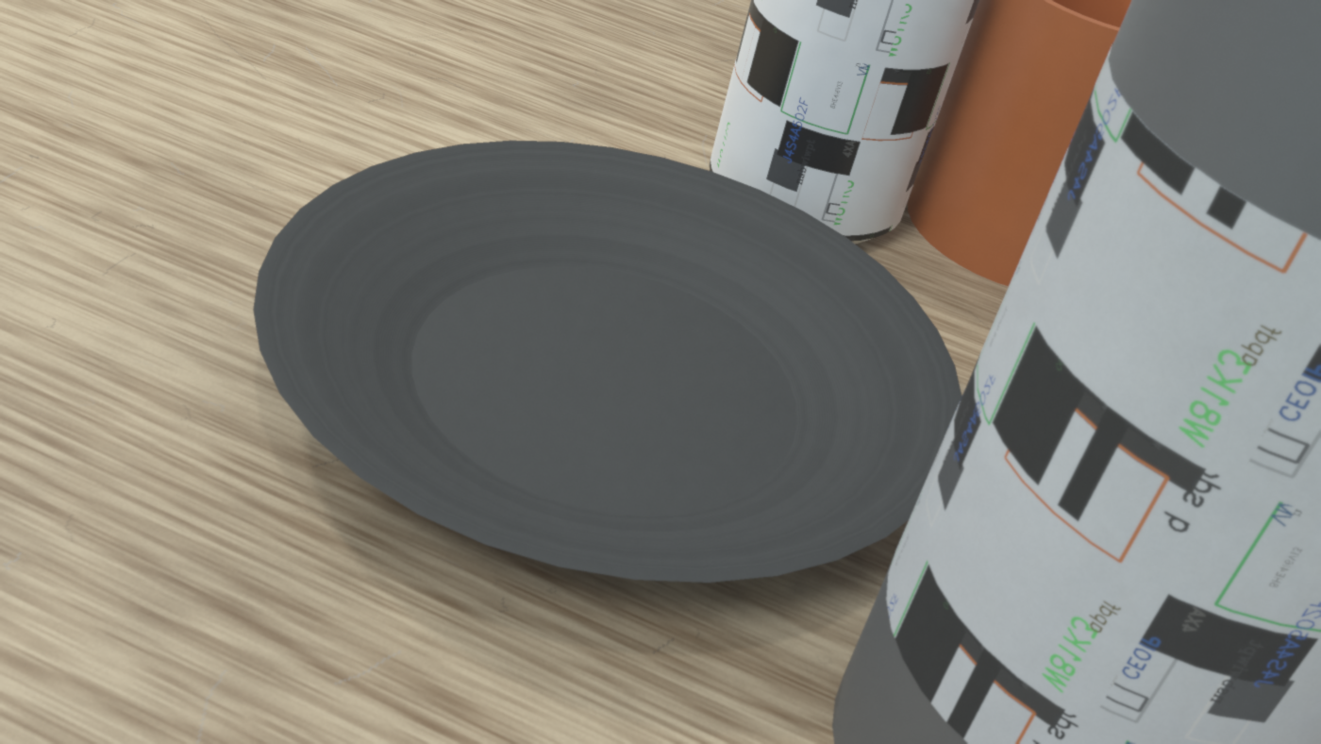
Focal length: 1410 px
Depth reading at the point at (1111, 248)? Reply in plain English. Roughly 0.209 meters from the viewpoint.
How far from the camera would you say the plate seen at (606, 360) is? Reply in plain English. 0.385 meters from the camera.
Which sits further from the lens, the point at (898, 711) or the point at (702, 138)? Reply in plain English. The point at (702, 138), by depth.
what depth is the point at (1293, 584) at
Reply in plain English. It's 0.211 meters away.
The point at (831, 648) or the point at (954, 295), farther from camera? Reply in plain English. It would be the point at (954, 295).
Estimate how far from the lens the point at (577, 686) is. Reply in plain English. Roughly 0.300 meters.
